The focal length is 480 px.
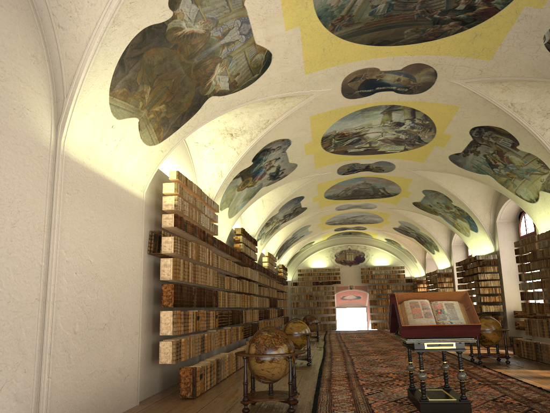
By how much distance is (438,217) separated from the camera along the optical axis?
2492 centimetres

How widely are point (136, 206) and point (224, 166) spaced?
4.96 metres

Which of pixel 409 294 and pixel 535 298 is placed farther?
pixel 535 298

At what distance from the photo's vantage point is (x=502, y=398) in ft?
29.0

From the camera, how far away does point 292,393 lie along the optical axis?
8101 millimetres

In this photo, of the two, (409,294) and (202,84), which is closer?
(409,294)

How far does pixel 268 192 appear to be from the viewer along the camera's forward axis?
61.8 feet

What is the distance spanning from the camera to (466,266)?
22565mm

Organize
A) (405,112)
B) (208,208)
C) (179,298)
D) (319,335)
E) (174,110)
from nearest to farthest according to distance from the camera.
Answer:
1. (174,110)
2. (179,298)
3. (208,208)
4. (405,112)
5. (319,335)

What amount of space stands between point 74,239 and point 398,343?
1850 cm

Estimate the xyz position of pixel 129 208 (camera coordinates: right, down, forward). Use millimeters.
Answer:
(-2799, -137, 9176)

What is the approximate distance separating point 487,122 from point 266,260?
14.6 metres

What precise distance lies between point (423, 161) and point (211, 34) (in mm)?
12175

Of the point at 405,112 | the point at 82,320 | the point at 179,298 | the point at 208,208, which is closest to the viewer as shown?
the point at 82,320

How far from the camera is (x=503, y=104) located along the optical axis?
12551mm

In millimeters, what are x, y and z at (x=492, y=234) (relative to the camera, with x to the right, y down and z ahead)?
(9625, 803, 21097)

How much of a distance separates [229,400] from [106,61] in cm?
654

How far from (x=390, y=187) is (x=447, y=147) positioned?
665cm

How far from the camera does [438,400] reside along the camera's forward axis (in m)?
7.82

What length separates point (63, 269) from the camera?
6777 millimetres

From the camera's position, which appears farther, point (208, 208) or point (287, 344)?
point (208, 208)

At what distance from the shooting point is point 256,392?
345 inches

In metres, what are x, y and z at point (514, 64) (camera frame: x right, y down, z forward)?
(5.42, -3.41, 10.76)
